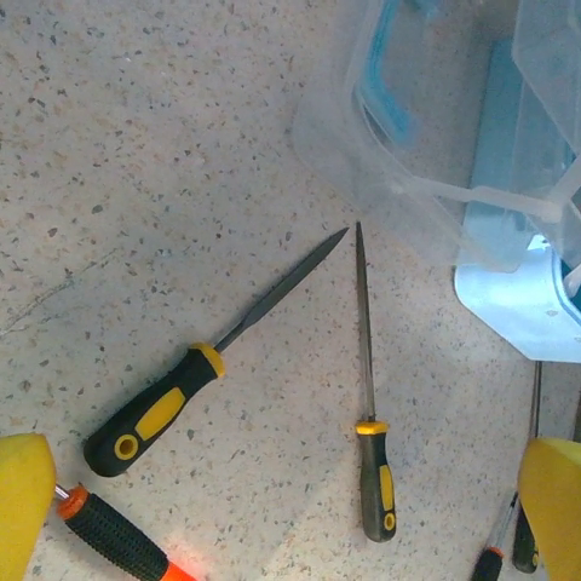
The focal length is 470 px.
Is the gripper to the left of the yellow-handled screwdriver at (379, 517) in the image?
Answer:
Yes.
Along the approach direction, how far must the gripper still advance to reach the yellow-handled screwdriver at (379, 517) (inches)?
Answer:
3.7
